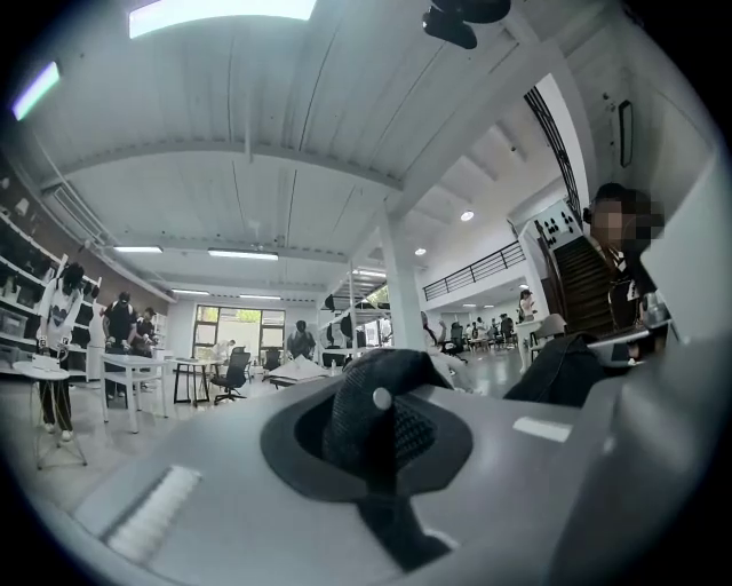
* **3D dist point (335, 203) to point (304, 134):** 1.01 metres
* **spatial distance point (309, 231) to point (443, 144):** 2.28 metres
* **point (335, 203) camera depth:** 2.24 metres
* **point (316, 270)-point (309, 231) closer to camera:** point (309, 231)
